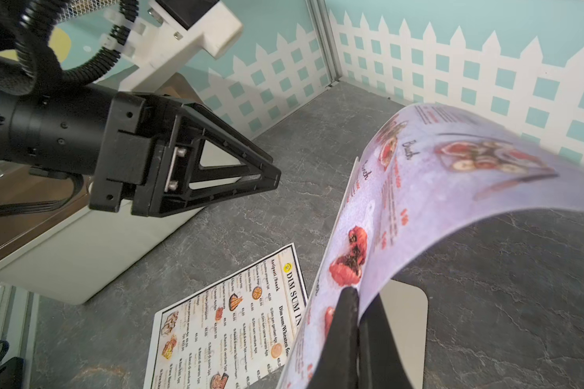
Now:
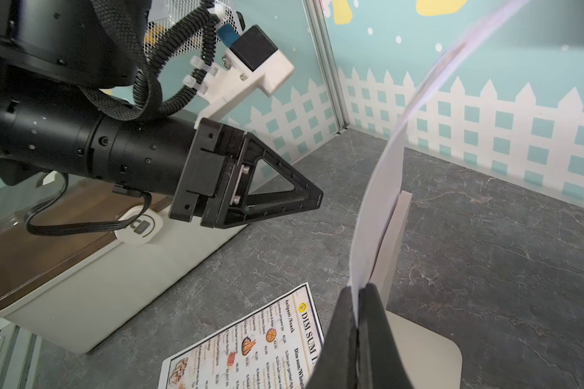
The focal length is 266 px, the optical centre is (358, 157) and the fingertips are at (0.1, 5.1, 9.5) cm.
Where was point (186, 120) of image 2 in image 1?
[111, 88]
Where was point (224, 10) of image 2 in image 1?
out of view
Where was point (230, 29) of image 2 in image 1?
out of view
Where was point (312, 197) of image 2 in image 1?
[268, 177]
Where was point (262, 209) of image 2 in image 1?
[208, 192]
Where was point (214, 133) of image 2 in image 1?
[133, 111]
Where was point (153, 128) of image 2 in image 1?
[63, 101]
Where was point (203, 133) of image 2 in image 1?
[119, 112]
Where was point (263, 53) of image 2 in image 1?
[200, 6]
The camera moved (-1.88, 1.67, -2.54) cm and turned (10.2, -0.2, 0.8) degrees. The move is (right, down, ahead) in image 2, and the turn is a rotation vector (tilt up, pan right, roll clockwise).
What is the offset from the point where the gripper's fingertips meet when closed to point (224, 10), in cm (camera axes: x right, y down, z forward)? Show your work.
In image 1: out of view, so can't triangulate
Depth by eye ≈ 19.7 cm
Right of the camera ≈ -9.9 cm
Down from the camera ≈ -10.1 cm
Offset = (right, down, depth) − fingertips = (-9.9, -10.1, 19.7) − (0.1, 5.1, 9.5) = (-10.0, -15.2, 10.2) cm
Between the fingers? no
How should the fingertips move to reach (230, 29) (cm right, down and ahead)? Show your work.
In image 1: out of view, so can't triangulate
Depth by eye ≈ 21.8 cm
Right of the camera ≈ -10.5 cm
Down from the camera ≈ -9.8 cm
Offset = (right, down, depth) − fingertips = (-10.5, -9.8, 21.8) − (0.1, 5.1, 9.5) = (-10.6, -14.9, 12.3) cm
Between the fingers? no
